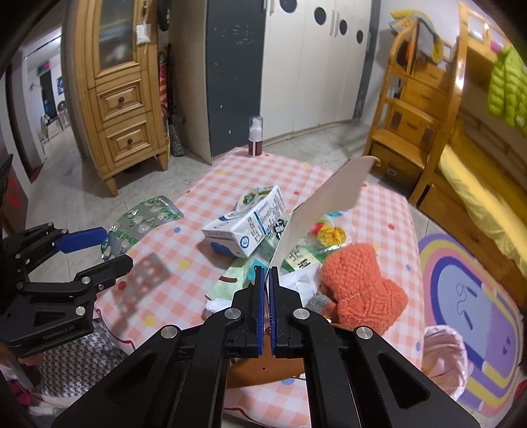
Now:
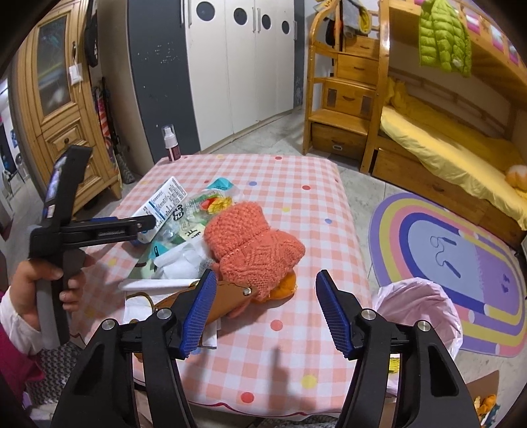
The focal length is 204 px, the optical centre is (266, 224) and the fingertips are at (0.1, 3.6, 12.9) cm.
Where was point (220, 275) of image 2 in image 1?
[336, 317]
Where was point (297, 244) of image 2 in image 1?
[405, 298]
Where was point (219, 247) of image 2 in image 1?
[342, 289]
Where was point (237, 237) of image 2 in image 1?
[359, 282]
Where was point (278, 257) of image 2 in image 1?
[393, 309]
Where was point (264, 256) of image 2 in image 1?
[382, 306]
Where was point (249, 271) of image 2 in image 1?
[369, 319]
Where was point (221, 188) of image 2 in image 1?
[329, 215]
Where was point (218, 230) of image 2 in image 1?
[340, 271]
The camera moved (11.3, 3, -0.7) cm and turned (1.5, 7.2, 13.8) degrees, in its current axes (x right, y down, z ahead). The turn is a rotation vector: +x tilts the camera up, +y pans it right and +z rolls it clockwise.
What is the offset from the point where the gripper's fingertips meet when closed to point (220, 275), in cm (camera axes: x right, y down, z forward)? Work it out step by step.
Same point in image 1: (336, 317)
Lens distortion: too large to triangulate
Estimated depth ~ 19.5 cm
Right of the camera ~ -4.5 cm
Down from the camera ~ 5.1 cm
Offset = (right, down, depth) - fingertips = (-4.5, 5.1, 19.5) - (0.1, 3.6, 12.9) = (-4.6, 1.5, 6.6) cm
Would closing now pinch that exact spot? no
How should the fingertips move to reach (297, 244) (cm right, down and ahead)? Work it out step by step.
Same point in image 1: (405, 298)
Lens distortion: too large to triangulate
Estimated depth ~ 19.4 cm
Right of the camera = (x - centre x) * depth / focal length = (297 - 266) * 19.4 / 204 = 2.9 cm
Down from the camera = (y - centre y) * depth / focal length = (244 - 224) * 19.4 / 204 = 1.9 cm
Offset = (right, down, depth) - fingertips = (2.9, 1.9, 19.4) - (0.1, 3.6, 12.9) = (2.8, -1.7, 6.5) cm
Would closing now pinch that exact spot? no
